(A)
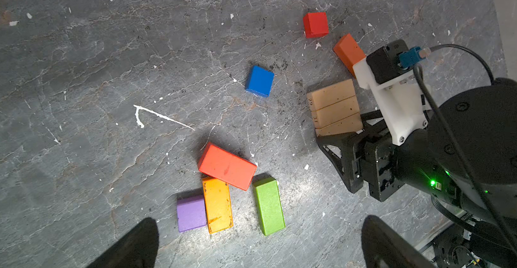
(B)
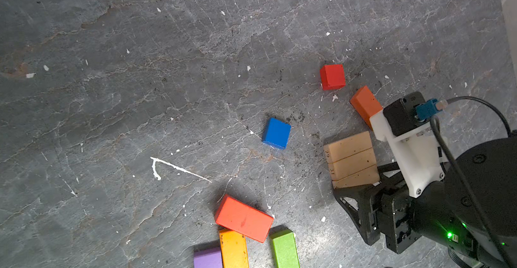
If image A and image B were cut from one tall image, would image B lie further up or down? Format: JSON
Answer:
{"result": "up"}
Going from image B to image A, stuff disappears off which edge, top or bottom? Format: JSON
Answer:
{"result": "top"}
